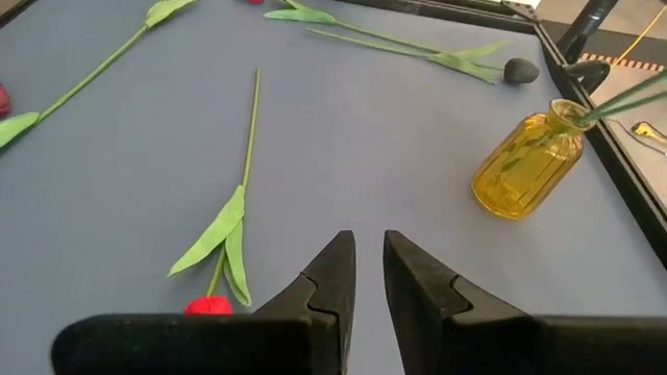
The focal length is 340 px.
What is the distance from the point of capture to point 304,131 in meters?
0.366

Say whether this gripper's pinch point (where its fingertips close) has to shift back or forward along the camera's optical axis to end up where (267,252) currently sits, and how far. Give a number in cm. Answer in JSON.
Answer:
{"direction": "forward", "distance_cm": 16.7}

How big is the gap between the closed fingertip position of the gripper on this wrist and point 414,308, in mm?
36

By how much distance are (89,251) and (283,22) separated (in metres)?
0.396

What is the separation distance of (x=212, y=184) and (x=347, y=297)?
0.264 meters

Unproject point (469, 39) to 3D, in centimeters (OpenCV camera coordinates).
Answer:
(21.5, -24.9, 55.2)

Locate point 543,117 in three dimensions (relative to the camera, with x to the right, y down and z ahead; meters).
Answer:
(0.172, -0.062, 0.282)

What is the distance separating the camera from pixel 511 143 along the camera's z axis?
299 mm

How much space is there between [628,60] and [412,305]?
3.684 metres

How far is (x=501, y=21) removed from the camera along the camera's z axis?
1.937 ft

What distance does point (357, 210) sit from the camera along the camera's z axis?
1.033 ft

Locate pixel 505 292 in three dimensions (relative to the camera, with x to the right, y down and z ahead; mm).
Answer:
(144, 87, 288)

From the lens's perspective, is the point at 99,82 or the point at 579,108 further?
the point at 99,82

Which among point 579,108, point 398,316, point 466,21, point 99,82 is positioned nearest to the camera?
point 398,316

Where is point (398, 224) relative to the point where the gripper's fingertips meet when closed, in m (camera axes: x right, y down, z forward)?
(0.045, 0.013, 0.204)

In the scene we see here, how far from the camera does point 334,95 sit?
412mm

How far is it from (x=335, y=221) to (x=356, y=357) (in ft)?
0.372

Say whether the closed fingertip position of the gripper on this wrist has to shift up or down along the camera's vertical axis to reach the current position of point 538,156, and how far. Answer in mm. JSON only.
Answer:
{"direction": "up", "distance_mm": 46}

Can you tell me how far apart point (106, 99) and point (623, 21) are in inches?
171.39

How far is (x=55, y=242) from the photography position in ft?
0.834

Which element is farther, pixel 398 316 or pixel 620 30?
pixel 620 30

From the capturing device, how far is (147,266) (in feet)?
0.835

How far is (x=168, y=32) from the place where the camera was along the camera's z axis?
43.6 centimetres

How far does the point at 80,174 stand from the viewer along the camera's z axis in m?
0.292

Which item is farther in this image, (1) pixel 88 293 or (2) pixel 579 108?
(2) pixel 579 108

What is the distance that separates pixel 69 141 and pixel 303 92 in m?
0.241

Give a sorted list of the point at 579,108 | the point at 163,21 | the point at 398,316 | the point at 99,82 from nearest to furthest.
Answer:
1. the point at 398,316
2. the point at 579,108
3. the point at 99,82
4. the point at 163,21
